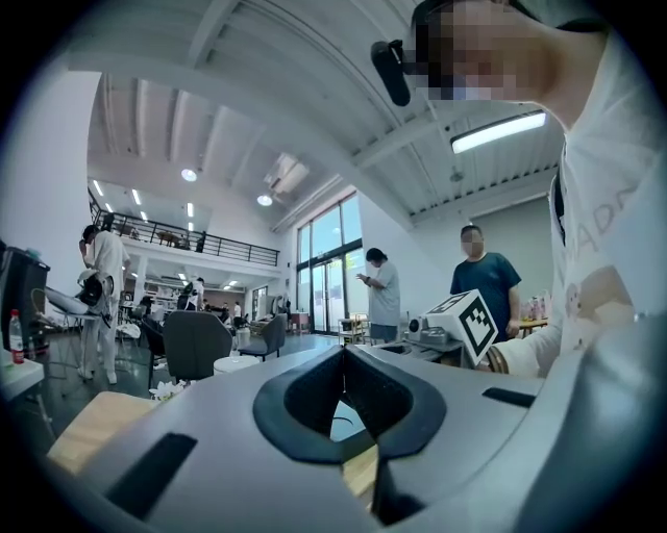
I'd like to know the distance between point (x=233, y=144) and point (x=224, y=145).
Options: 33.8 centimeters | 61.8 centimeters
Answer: 33.8 centimeters
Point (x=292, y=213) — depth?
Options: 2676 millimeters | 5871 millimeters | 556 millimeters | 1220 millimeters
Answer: 5871 millimeters
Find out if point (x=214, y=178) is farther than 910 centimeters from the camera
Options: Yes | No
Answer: No
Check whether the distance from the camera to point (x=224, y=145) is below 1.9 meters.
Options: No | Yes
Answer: No
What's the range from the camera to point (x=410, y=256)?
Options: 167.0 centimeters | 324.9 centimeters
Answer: 324.9 centimeters
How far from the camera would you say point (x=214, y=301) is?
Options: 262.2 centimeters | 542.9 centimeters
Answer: 542.9 centimeters
